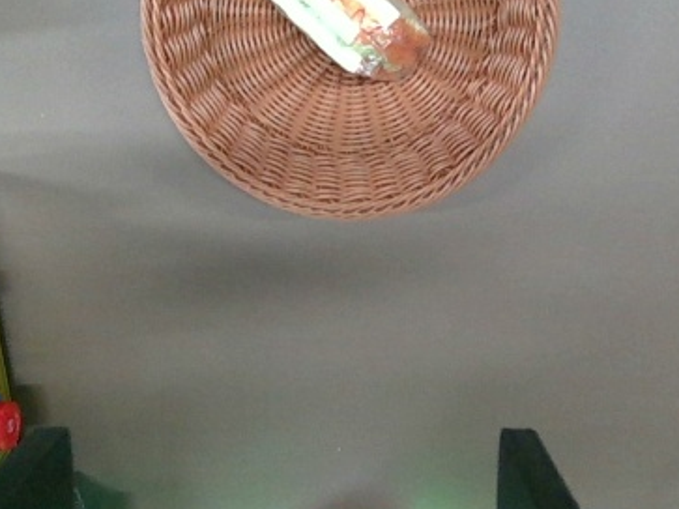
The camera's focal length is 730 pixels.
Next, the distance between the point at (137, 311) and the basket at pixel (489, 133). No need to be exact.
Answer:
Around 34 centimeters.
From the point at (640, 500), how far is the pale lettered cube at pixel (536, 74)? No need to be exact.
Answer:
Not visible.
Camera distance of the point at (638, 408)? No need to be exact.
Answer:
Around 68 centimeters.
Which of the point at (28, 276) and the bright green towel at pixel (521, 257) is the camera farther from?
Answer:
No bright green towel in this image.
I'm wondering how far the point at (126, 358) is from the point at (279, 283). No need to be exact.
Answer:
Around 16 centimeters.
